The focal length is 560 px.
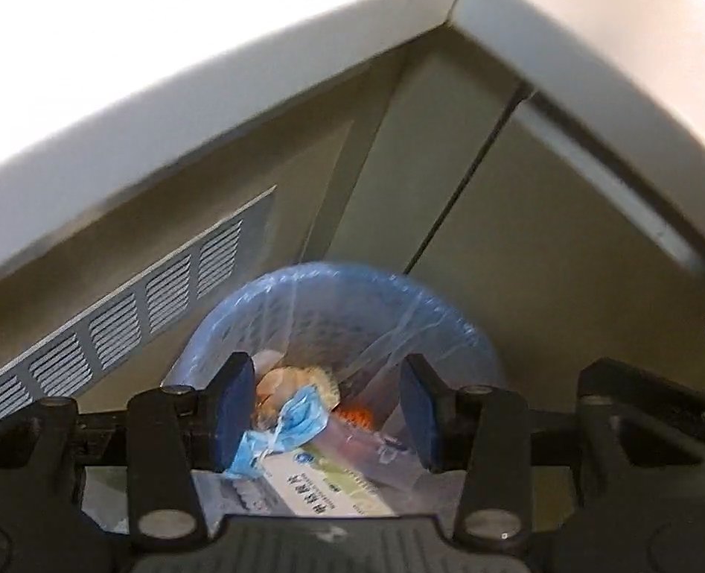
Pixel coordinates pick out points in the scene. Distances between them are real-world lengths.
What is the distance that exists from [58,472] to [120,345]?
9.34 inches

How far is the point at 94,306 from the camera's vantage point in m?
0.242

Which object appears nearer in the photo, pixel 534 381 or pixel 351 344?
pixel 534 381

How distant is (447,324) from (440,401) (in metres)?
0.315

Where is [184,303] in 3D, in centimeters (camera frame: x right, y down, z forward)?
(-10.0, 1.1, 32.3)

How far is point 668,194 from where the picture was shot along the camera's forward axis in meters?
0.237

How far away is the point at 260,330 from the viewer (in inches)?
16.65

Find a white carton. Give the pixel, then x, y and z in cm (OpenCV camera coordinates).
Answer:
[316, 486], at (-2.7, 15.4, 40.6)

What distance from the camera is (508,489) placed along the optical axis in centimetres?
7.2

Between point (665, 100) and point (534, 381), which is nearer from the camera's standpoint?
point (665, 100)

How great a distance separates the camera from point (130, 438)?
8.4 centimetres

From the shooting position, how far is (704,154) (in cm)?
21.3

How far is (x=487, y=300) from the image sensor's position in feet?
1.314

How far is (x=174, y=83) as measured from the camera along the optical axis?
145 millimetres

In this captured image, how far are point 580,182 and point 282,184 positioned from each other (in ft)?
0.564

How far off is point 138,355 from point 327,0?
0.775ft

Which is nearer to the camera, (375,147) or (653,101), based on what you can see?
(653,101)

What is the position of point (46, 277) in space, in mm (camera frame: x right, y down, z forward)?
(-120, -1, 195)
